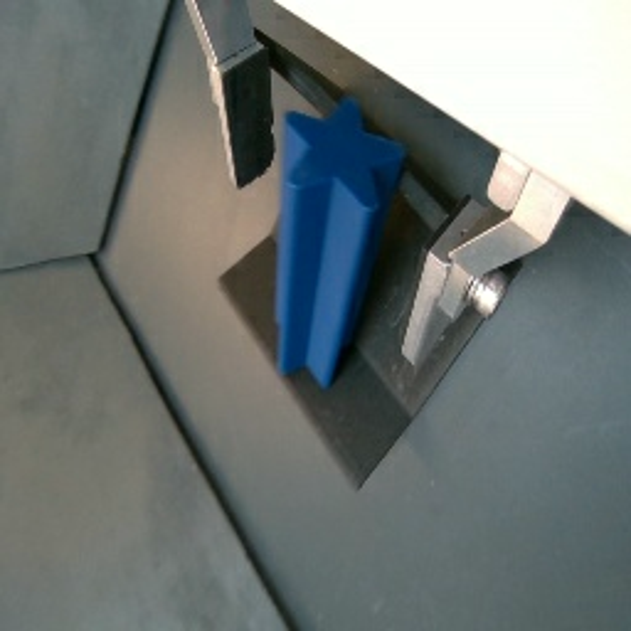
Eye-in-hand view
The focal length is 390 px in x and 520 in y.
Relative to the camera, the spot at pixel (178, 154) sits at a depth of 29.4cm.
The distance separating the single star-ended peg @ (329, 235) and the spot at pixel (375, 353) is roughly 8.4cm.
The camera is separated from the spot at pixel (297, 218) by 13.1cm.
Of the two, the single star-ended peg @ (329, 235) and the spot at pixel (252, 225), the farther is the spot at pixel (252, 225).
